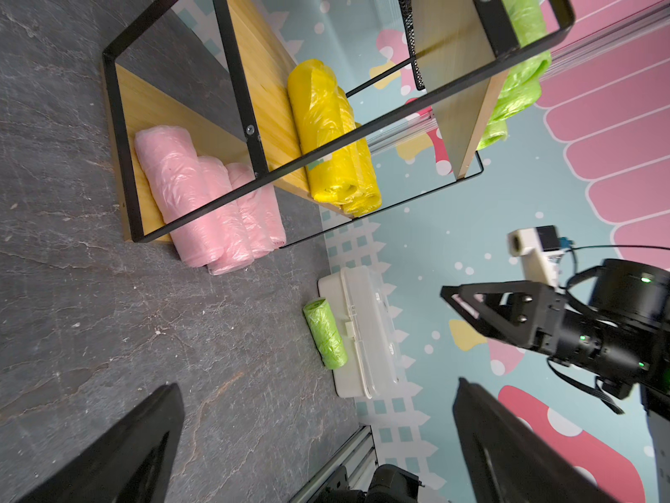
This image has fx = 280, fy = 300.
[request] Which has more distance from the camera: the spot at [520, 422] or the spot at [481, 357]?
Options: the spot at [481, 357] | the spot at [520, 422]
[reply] the spot at [481, 357]
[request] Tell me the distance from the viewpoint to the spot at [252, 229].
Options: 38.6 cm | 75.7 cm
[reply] 38.6 cm
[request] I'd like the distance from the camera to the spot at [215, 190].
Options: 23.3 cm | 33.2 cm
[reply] 33.2 cm
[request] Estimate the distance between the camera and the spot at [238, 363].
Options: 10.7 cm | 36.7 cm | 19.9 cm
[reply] 36.7 cm
